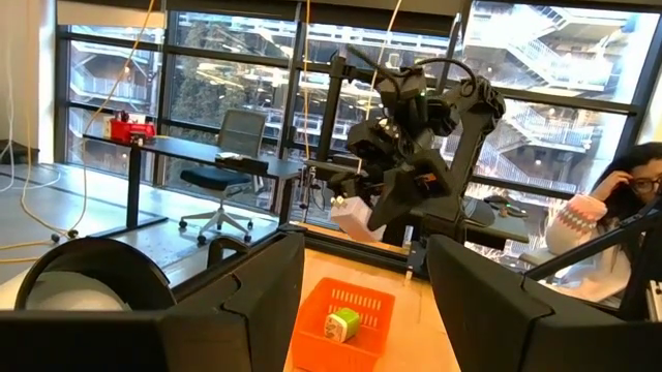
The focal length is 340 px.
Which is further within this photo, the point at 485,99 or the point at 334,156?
the point at 334,156

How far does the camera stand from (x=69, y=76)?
388.3cm

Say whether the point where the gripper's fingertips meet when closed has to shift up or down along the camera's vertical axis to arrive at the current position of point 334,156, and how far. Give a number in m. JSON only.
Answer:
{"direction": "up", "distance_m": 0.148}

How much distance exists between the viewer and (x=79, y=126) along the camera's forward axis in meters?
3.901

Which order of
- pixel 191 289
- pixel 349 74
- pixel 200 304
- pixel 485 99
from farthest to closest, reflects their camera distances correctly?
pixel 349 74 → pixel 485 99 → pixel 191 289 → pixel 200 304

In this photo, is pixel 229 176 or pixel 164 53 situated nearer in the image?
pixel 229 176

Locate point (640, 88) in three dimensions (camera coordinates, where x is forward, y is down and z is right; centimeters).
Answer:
(282.0, -85.9, 260.8)

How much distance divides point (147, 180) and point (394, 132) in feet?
12.836

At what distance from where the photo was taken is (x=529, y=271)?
69.9 cm

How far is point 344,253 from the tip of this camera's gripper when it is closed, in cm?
68.4

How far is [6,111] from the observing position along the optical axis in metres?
3.674

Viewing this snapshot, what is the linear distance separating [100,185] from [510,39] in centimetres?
435.8

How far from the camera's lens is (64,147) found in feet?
12.968

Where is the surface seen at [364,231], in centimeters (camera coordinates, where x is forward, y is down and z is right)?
(41.2, 5.3, 3.7)

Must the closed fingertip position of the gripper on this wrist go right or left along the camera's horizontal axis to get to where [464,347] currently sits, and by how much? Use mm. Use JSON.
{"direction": "right", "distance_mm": 22}

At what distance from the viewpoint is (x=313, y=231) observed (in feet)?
2.822

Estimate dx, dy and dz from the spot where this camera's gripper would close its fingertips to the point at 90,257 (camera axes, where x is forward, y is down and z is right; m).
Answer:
(0.120, 0.028, -0.179)

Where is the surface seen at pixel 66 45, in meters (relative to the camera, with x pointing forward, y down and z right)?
(3.832, -1.660, -3.095)

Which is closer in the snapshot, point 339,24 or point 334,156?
point 334,156

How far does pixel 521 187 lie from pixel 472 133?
288.7 centimetres

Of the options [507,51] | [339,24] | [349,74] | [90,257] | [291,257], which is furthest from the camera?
[339,24]

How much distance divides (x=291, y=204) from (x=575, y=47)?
2.834 metres

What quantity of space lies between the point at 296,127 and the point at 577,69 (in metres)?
2.672

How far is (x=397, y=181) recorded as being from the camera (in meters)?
0.416

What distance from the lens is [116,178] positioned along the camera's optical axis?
373.9 centimetres

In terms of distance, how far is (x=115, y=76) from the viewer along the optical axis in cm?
379.2

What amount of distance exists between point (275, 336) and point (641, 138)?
3795mm
